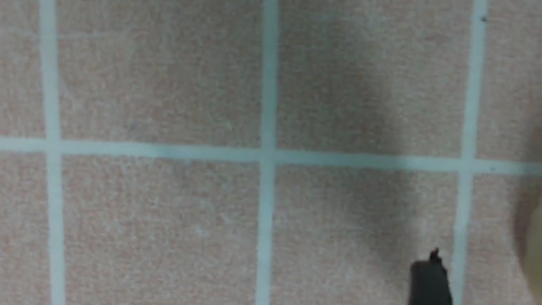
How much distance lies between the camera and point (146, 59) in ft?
0.413

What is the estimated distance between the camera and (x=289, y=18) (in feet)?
0.405

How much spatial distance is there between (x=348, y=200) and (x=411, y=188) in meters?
0.013

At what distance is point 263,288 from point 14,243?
4.9 cm

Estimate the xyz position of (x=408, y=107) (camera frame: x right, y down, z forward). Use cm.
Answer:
(2.7, -0.9, 12.6)

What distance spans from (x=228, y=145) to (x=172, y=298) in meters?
0.034

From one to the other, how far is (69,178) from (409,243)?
0.068 m

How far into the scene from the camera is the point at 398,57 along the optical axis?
0.124 meters

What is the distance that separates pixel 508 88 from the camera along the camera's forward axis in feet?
0.409

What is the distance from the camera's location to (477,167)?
0.128 meters

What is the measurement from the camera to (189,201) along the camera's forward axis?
0.428 ft

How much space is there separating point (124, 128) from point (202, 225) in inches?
0.94

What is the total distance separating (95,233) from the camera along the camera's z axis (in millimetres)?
132

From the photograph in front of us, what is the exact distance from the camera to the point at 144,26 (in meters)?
0.125

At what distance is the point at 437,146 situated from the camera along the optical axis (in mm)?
127

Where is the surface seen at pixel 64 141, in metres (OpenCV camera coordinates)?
(-0.039, -0.002, 0.129)

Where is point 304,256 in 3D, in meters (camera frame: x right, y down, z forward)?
(0.007, 0.021, 0.132)
